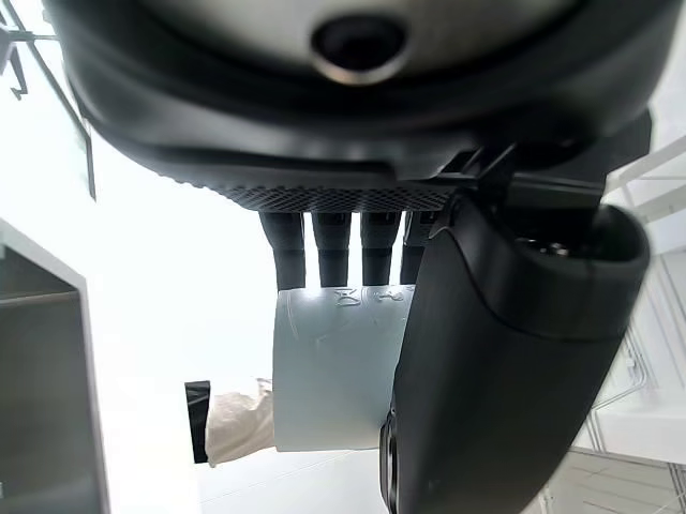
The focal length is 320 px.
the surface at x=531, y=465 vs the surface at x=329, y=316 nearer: surface at x=531, y=465
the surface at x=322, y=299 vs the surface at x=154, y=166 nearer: surface at x=154, y=166
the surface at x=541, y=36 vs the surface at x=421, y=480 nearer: surface at x=541, y=36
